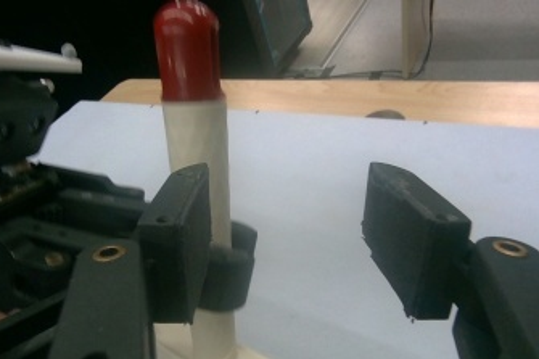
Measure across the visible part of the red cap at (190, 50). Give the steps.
Real size ≈ 2.0 cm
Opposite edges: (156, 52), (217, 49)
Apparent size = sqrt((217 - 156)^2 + (52 - 49)^2) = 61 px
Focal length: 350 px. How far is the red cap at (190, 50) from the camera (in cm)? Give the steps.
Distance = focal length * real size / apparent size = 350 * 2.0 / 61 = 11.5 cm
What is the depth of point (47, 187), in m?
0.15
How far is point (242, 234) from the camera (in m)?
0.15
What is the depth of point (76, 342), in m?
0.05
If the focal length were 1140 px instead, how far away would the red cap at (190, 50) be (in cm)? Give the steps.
Distance = focal length * real size / apparent size = 1140 * 2.0 / 61 = 37.4 cm
